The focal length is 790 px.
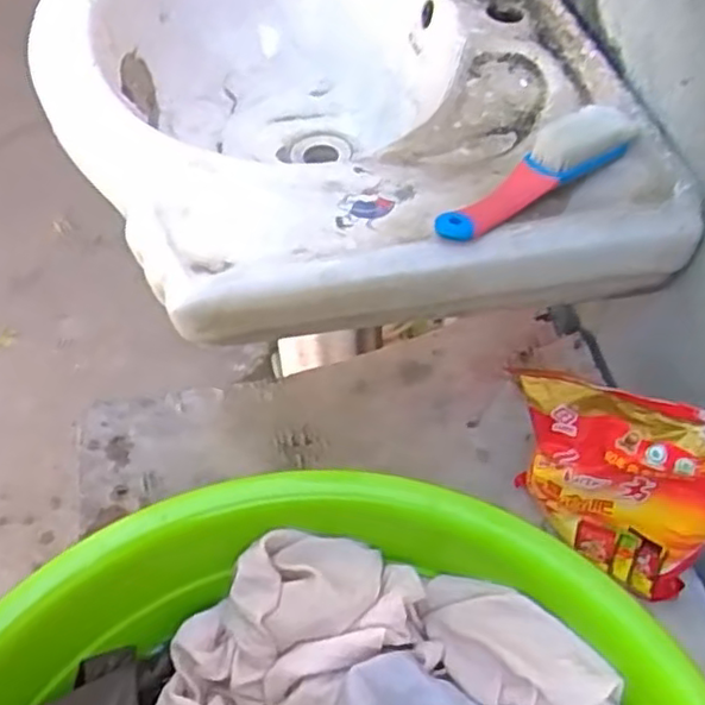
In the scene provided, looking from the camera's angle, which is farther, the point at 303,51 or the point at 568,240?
the point at 303,51

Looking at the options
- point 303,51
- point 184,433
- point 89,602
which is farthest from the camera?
point 303,51

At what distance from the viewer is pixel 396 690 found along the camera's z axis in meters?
0.411

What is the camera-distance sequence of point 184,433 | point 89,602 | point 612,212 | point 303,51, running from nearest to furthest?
point 89,602 → point 612,212 → point 184,433 → point 303,51

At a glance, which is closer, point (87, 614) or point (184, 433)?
point (87, 614)

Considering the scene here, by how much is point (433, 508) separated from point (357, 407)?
9.92 inches

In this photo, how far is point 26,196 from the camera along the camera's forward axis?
5.769 ft

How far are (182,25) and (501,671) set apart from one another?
0.637 meters

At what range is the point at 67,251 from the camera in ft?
5.351

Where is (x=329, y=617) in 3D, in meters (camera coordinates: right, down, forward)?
(-0.012, 0.144, 0.430)

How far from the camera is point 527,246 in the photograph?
1.529 feet

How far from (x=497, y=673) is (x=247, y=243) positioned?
27.9 centimetres

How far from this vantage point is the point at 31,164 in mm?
1797

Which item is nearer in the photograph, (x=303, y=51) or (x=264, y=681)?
(x=264, y=681)

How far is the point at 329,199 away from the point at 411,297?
8.2 centimetres

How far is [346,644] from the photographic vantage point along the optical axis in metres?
0.423

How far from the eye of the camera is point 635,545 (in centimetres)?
52.8

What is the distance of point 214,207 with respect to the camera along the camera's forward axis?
0.479 metres

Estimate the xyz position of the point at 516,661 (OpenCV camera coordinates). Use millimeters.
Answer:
(86, 162, 414)

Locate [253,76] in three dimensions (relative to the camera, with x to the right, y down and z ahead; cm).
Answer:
(-9.9, -27.8, 79.0)

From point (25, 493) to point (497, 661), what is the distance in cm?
104.4

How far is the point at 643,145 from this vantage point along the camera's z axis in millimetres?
504

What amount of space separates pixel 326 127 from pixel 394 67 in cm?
9.2
